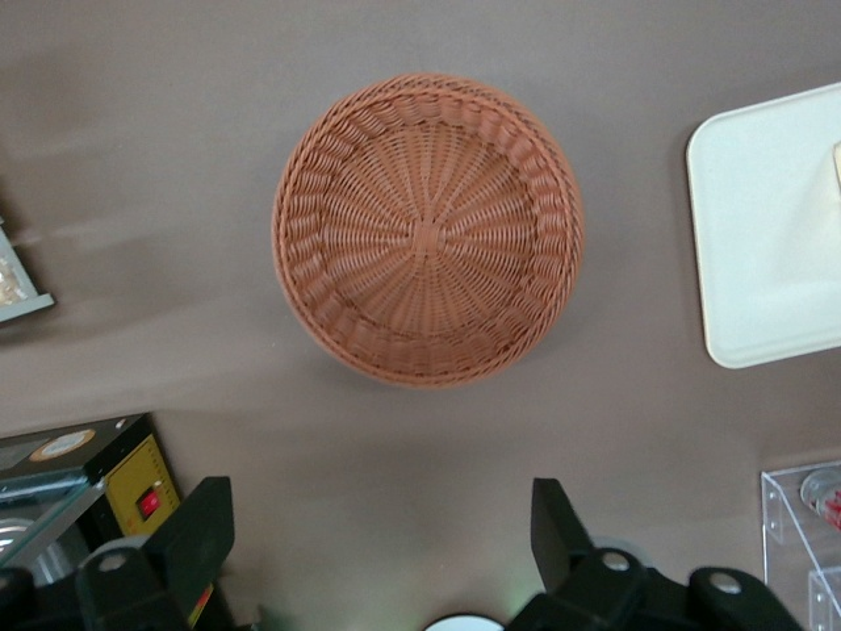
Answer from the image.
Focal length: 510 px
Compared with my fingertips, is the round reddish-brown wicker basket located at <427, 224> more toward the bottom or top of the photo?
top
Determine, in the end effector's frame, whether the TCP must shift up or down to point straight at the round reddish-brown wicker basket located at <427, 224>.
up
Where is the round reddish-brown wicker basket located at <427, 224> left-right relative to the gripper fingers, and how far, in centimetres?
1.8 centimetres right
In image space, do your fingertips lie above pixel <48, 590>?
yes
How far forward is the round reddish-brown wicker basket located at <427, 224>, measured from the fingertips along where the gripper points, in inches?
14.7 inches
